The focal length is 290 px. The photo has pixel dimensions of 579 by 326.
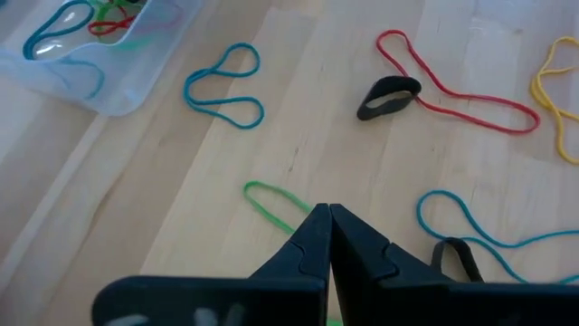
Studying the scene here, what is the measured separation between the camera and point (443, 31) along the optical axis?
27.4cm

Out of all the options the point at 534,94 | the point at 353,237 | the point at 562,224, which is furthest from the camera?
the point at 534,94

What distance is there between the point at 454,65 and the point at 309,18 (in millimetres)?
139

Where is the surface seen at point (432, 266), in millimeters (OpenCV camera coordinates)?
(98, 69, 202)

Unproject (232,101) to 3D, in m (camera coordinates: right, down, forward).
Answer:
(-0.050, -0.054, 0.246)

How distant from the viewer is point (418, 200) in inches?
8.72

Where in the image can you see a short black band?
(389, 98)

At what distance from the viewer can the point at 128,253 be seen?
206 mm

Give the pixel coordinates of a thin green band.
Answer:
[272, 201]

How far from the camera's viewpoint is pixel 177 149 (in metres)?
0.231

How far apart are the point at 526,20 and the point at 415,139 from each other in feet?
0.583

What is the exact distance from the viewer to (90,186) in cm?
22.1

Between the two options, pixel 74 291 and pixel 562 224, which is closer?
pixel 74 291

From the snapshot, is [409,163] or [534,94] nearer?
[409,163]

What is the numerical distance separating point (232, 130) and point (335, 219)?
0.544ft

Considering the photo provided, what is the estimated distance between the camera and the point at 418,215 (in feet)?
0.712

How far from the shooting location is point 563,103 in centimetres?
25.1

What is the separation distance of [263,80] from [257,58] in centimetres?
2.3

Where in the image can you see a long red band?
[450,91]

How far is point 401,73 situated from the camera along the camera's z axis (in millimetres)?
258
